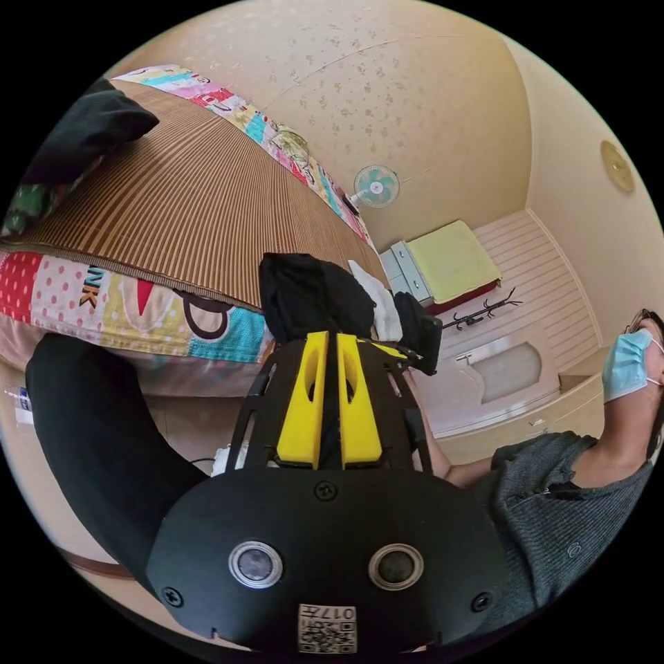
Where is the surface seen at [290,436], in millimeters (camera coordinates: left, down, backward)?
(17, 35, -66)

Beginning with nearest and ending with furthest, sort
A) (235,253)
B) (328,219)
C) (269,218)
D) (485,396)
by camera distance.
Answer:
(235,253), (269,218), (328,219), (485,396)

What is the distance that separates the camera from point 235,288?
28.3 cm

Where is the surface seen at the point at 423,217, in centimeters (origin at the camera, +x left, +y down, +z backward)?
(-104.5, -145.5, -193.2)

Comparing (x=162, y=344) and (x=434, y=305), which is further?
(x=434, y=305)

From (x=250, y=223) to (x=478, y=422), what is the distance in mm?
2724

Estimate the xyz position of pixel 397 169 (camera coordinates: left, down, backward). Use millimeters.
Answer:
(-565, -1570, -1341)

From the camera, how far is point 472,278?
1847mm

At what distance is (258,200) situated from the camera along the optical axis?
42.7 cm

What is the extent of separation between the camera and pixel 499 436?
93.4 centimetres

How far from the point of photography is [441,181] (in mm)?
1451

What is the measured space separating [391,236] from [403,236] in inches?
7.24

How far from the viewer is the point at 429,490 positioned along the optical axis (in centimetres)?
4.5

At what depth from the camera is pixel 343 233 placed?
36.97 inches

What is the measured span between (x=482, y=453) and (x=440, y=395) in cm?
142.1

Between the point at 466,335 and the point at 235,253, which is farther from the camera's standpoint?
the point at 466,335

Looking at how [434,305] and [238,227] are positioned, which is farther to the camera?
[434,305]

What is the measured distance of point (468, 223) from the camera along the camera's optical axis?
2007 millimetres

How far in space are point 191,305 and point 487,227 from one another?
334.9 centimetres

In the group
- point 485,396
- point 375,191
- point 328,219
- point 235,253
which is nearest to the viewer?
point 235,253

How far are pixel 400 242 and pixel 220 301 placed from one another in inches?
98.24

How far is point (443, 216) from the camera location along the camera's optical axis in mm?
1918

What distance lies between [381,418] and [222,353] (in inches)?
10.70
